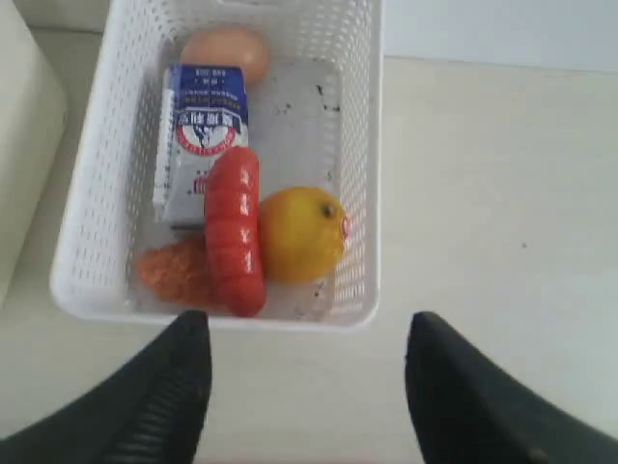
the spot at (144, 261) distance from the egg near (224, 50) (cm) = 13.9
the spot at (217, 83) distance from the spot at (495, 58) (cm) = 21.1
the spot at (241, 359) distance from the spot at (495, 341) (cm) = 16.1
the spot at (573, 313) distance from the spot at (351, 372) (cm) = 15.2
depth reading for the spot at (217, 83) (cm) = 28.0
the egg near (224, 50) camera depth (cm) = 30.1
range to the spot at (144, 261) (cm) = 27.3
